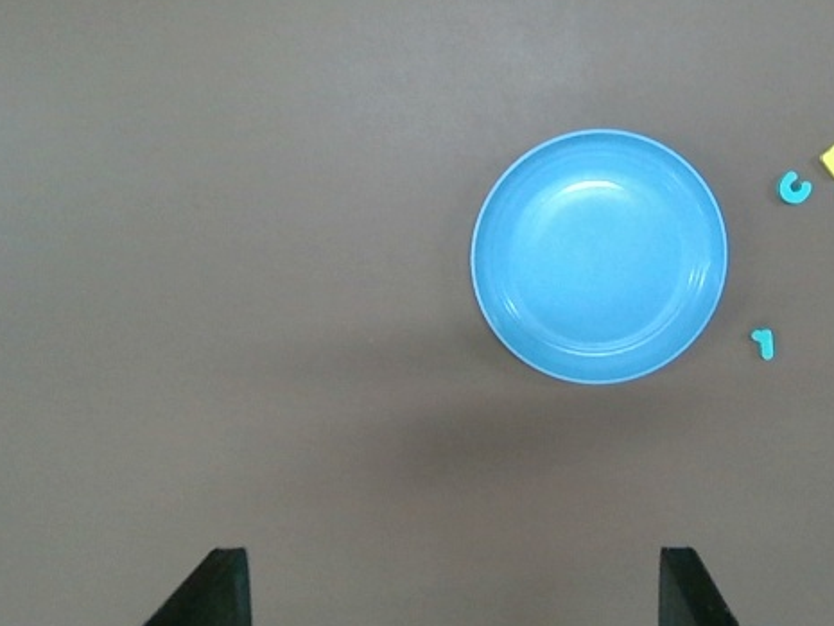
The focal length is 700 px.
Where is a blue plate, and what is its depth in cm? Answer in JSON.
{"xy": [599, 230], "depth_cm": 55.1}
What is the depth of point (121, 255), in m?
0.563
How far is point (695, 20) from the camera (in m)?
0.529
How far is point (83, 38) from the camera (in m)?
0.535
